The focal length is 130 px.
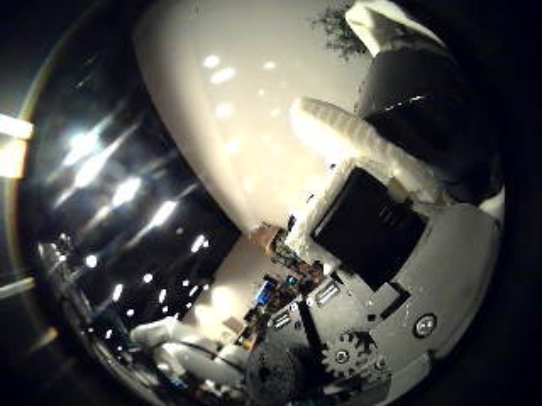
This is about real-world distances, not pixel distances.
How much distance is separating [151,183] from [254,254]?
540.8 centimetres

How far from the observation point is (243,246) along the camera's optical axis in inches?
260.52

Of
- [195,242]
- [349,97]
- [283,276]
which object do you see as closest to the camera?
[349,97]

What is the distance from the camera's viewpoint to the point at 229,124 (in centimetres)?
107.4

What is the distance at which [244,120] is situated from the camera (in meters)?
0.960

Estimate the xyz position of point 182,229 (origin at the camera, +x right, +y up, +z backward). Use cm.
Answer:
(-269.1, -91.3, -347.8)

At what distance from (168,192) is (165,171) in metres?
0.556

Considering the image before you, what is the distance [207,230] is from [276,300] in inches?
140.08

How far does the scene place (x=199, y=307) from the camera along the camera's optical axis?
172.45 inches

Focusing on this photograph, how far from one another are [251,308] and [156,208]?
526.7 cm

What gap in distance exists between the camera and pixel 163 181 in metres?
2.670

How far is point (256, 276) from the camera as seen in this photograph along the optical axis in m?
5.443

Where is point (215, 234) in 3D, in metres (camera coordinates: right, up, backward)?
(-2.172, -1.426, -5.001)

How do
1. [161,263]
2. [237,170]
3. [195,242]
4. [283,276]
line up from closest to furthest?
[237,170]
[161,263]
[195,242]
[283,276]

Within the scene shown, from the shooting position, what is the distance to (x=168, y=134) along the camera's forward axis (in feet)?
7.987

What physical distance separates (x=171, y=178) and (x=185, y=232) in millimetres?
1822

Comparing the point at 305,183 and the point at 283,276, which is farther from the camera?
the point at 283,276

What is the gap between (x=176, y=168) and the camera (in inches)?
114.79

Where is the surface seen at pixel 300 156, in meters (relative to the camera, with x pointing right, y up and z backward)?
(0.253, 0.342, -0.955)

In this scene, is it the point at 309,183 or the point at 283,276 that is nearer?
the point at 309,183

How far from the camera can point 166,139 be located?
2.435 m

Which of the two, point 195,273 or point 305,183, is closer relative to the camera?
point 305,183

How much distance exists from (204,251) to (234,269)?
6.682 ft
